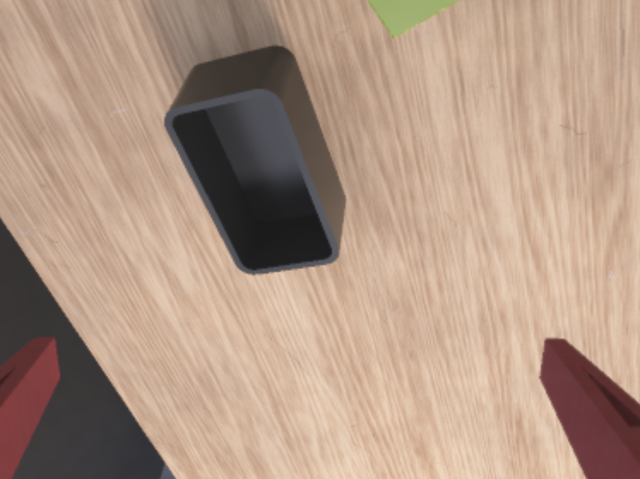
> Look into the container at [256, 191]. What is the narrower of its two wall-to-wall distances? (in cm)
3.2
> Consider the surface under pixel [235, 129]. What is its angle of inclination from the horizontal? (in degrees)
0
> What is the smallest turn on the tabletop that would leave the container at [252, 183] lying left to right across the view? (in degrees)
73
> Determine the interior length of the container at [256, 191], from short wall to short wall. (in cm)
6.3
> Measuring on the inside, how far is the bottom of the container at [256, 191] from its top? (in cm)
2.5
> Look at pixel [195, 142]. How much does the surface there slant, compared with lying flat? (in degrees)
90
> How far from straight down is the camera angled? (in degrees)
42
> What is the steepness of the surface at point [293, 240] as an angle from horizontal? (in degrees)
90
